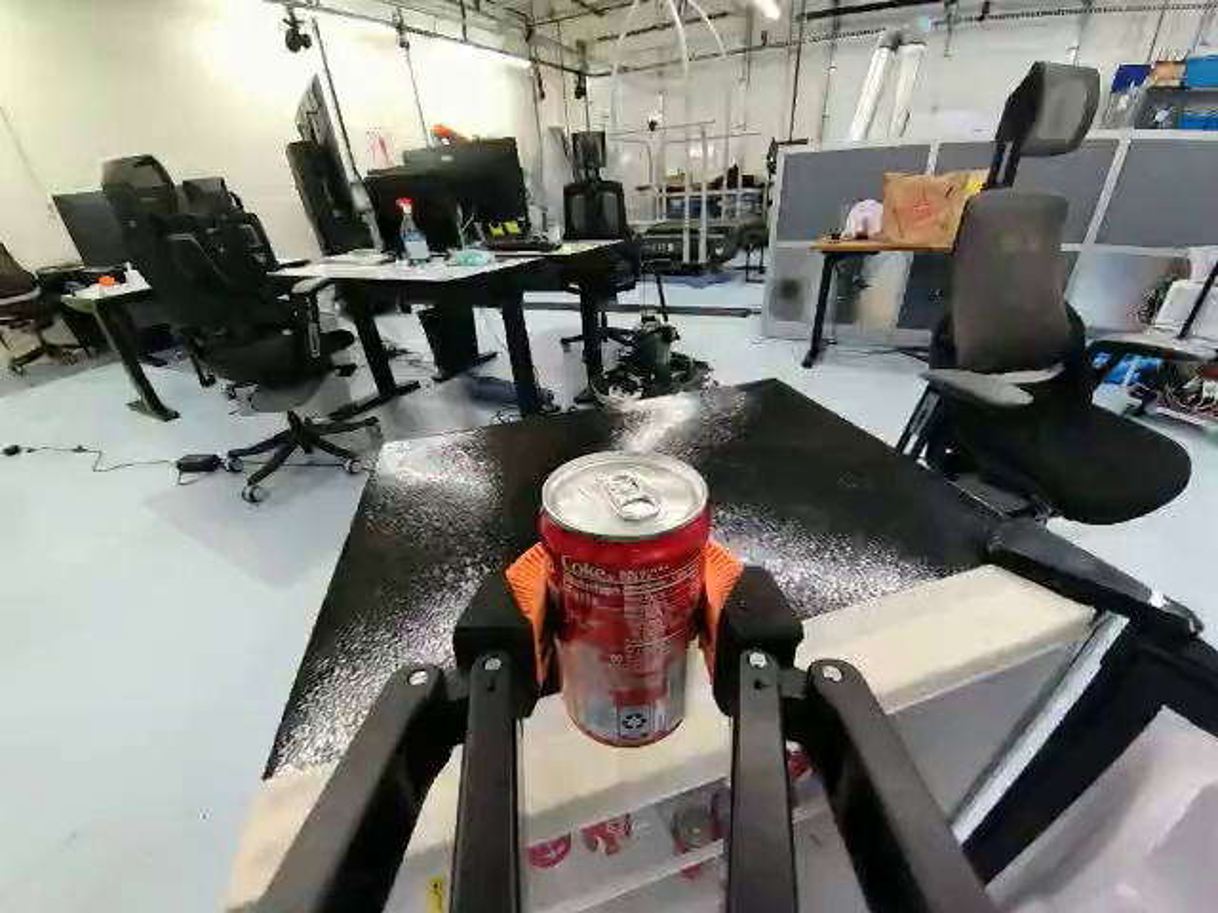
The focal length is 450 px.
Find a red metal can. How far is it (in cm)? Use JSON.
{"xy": [630, 668], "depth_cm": 15.7}
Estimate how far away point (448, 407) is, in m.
2.584
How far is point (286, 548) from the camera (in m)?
1.578
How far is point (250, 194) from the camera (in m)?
4.543
